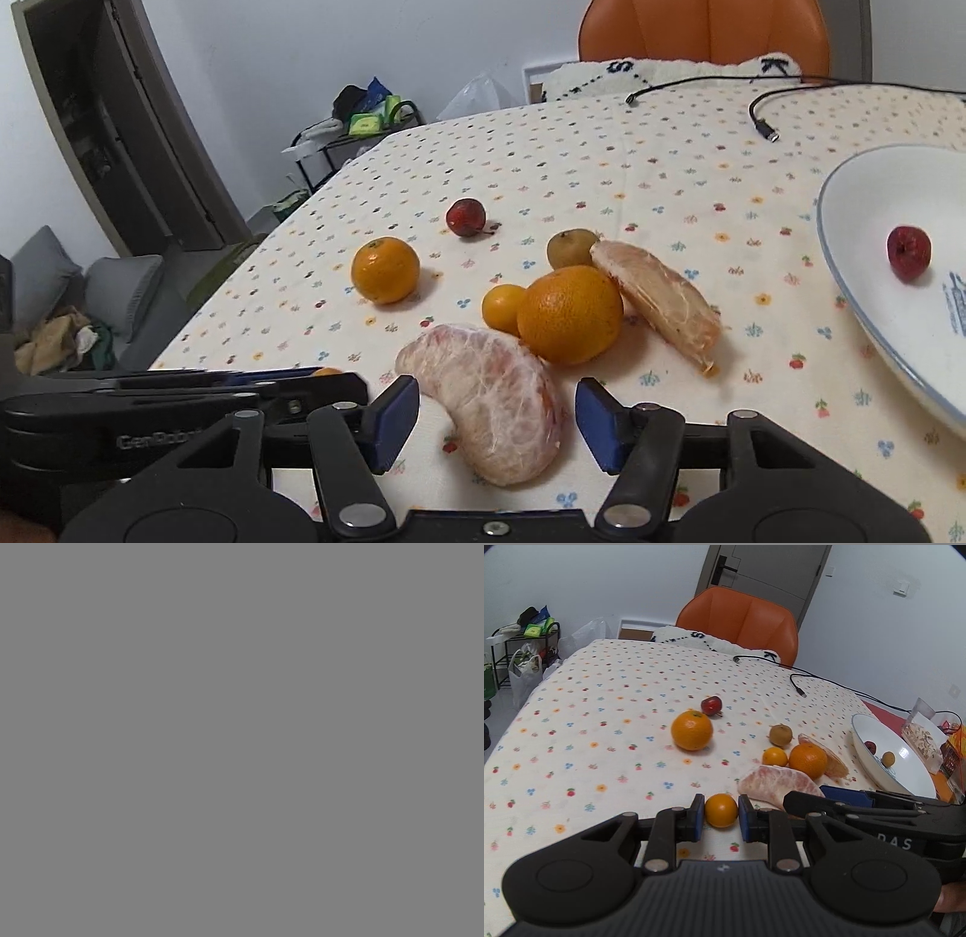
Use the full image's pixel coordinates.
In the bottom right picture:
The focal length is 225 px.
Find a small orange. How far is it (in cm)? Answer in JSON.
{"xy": [721, 810], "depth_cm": 14.6}
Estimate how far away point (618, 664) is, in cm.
31.8
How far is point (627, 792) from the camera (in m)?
0.16
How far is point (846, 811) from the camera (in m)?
0.12
